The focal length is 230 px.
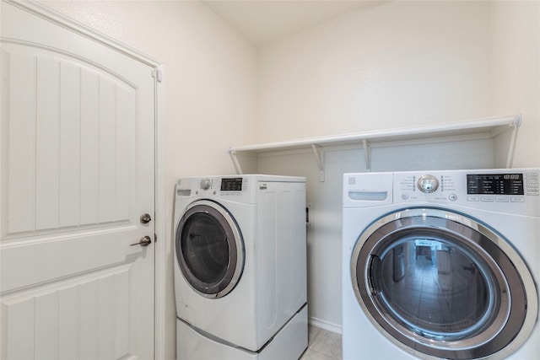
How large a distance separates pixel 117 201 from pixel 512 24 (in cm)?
229

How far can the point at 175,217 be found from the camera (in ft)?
5.20

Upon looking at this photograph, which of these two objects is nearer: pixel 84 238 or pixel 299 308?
pixel 84 238

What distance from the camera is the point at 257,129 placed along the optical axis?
8.11 ft

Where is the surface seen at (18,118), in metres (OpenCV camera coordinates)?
(-1.10, -0.27, 1.01)

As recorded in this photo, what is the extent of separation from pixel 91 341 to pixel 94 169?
2.96ft

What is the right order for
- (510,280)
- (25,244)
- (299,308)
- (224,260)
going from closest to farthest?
1. (510,280)
2. (25,244)
3. (224,260)
4. (299,308)

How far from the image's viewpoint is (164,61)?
1.59 m

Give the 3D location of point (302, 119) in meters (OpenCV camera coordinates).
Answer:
(0.31, -0.58, 2.21)

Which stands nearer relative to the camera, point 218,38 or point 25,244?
point 25,244

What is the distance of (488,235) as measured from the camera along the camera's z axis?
2.86ft

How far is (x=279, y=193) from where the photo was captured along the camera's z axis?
151 cm

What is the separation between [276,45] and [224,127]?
1.08 metres

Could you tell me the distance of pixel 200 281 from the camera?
1.45 meters

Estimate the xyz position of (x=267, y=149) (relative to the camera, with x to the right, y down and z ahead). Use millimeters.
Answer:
(-27, -280, 2137)

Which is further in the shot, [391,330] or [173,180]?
[173,180]

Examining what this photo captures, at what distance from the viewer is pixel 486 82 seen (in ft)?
5.07

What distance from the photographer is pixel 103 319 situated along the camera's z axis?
126 centimetres

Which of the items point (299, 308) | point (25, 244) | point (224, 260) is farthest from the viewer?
point (299, 308)

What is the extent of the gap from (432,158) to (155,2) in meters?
2.19

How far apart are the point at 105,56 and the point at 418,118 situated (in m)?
2.08

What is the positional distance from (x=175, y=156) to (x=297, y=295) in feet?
4.40

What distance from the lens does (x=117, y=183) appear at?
1.33 m
